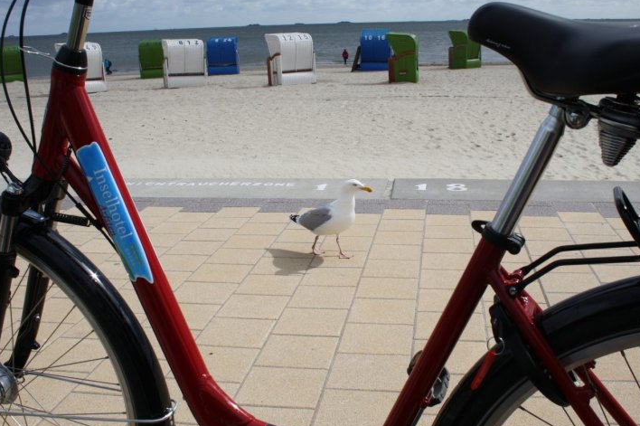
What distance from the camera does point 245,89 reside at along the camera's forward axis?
18914 millimetres

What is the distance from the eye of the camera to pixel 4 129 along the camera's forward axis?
495 inches

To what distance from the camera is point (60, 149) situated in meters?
1.79

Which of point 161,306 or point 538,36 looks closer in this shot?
point 538,36

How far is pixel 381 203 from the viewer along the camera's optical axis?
5.80 metres

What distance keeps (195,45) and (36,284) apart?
19628 millimetres

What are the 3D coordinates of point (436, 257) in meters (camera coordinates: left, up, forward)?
(-0.74, -0.28, 4.46)

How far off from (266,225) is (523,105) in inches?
379

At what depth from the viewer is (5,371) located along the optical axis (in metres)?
2.07

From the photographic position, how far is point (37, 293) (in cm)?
205

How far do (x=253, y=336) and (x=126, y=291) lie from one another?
3.42 feet

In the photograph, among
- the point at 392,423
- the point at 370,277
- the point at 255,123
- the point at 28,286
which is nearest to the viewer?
the point at 392,423

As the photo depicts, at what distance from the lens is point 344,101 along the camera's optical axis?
49.7 feet

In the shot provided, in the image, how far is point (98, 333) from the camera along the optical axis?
6.11 feet

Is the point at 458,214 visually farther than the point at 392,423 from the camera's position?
Yes

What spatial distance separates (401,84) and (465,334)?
53.5ft

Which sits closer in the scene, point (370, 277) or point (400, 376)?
point (400, 376)

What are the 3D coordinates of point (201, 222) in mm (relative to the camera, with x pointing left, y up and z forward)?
(929, -71, 5469)

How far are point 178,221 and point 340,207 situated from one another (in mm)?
1523

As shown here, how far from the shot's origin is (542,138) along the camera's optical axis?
4.59 feet

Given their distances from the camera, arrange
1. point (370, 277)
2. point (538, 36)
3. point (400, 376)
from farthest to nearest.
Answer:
1. point (370, 277)
2. point (400, 376)
3. point (538, 36)

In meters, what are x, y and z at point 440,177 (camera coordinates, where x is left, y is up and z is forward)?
(-1.33, 0.39, 7.66)

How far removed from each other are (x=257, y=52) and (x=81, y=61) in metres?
55.1
